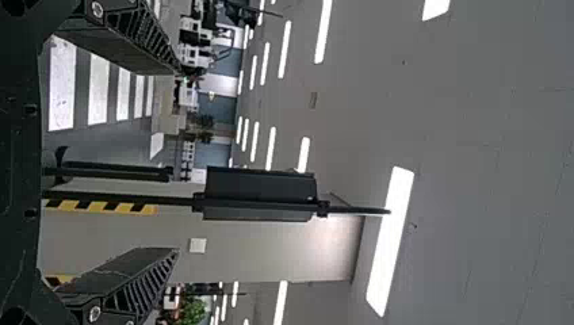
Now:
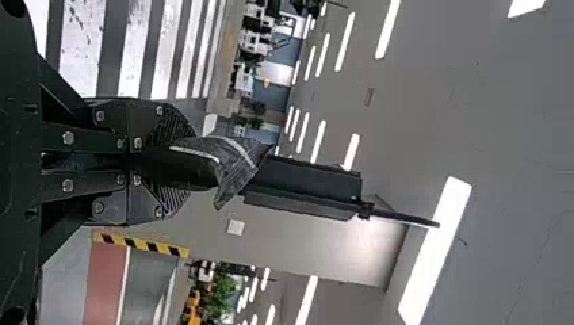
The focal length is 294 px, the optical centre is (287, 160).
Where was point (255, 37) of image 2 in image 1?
[194, 50]
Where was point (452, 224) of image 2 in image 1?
[402, 210]
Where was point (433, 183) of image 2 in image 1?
[381, 174]
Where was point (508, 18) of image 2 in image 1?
[423, 20]
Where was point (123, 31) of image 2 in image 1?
[48, 54]
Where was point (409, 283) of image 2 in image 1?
[372, 271]
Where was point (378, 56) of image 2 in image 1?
[317, 60]
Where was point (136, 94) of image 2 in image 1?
[70, 120]
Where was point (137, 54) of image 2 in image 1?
[67, 78]
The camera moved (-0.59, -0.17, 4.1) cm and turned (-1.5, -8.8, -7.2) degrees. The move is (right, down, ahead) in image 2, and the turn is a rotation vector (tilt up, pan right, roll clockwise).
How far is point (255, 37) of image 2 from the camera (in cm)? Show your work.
In image 1: (194, 50)
Lens distortion: small
Without the rotation = (194, 50) rotated by (1.5, 8.8, 7.2) degrees = (255, 37)
Disparity in x = 255 - 255 = 0 px, too small to triangulate
Depth by eye ≈ 859.7 cm
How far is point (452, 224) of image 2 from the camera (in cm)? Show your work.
In image 1: (402, 210)
Lens distortion: small
Without the rotation = (402, 210) rotated by (1.5, 8.8, 7.2) degrees = (450, 223)
Disparity in x = 450 - 452 = -2 px, too small to triangulate
Depth by eye ≈ 213.6 cm
